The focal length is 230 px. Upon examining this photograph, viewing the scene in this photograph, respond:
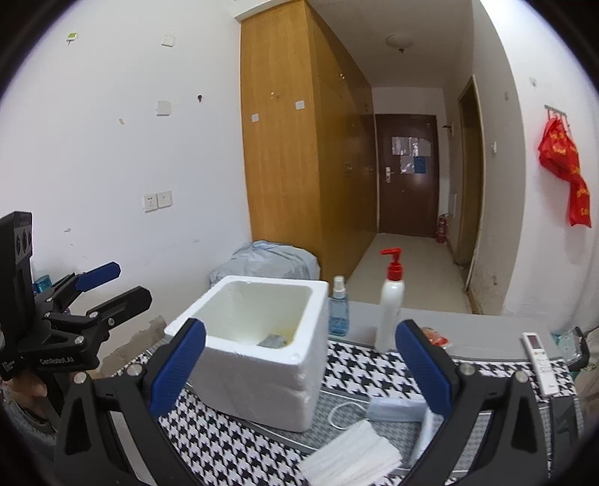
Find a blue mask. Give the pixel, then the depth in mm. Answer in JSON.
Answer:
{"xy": [397, 408], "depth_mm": 240}

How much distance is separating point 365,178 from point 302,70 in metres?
1.73

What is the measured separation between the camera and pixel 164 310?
44.39 inches

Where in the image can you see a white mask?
[352,458]

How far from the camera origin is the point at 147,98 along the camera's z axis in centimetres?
79.5

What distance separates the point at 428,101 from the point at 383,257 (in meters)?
2.68

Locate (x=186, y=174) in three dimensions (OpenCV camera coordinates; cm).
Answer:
(-66.1, -46.6, 116.1)

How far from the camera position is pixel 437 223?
10.722ft

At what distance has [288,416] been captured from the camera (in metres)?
0.23

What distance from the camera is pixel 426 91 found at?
2563mm

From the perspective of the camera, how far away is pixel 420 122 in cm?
282.8

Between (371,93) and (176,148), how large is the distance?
3.36 m

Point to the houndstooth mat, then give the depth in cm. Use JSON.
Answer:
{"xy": [374, 370], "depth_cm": 35.3}

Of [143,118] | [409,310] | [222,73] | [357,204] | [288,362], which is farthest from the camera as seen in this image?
[357,204]

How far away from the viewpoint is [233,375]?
0.22 meters

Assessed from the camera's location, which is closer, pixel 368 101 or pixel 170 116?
pixel 170 116

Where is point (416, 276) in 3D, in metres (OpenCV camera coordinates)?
(1.242, 0.239, 2.217)

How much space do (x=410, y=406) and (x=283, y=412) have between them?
16.9 centimetres

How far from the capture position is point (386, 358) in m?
0.38

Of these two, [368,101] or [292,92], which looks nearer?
[292,92]
